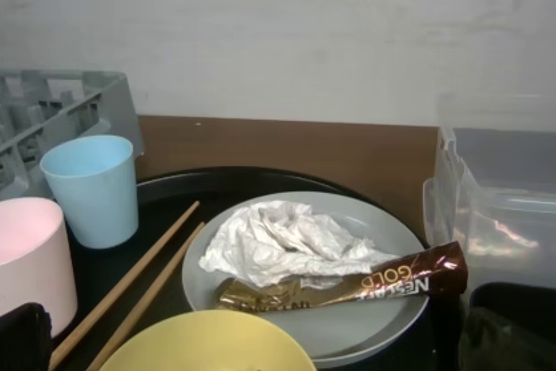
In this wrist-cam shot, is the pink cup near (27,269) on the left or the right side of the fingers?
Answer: Left
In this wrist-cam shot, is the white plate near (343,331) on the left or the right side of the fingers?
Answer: Right
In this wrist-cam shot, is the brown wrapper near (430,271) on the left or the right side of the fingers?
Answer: Right
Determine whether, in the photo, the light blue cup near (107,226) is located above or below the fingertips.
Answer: Above
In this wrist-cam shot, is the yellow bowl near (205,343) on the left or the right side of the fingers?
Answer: Left
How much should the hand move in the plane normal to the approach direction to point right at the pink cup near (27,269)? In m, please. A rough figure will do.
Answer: 0.14m to the left / 0.09m down
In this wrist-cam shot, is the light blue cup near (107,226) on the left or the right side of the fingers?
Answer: Left
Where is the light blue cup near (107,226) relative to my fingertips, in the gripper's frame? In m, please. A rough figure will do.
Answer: 0.13m to the left / 0.12m down / 0.24m forward
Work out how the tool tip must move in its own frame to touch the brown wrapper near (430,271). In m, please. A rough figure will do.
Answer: 0.11m to the right / 0.10m down / 0.15m forward
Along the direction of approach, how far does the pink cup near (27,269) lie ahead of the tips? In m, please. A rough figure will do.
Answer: 0.13m
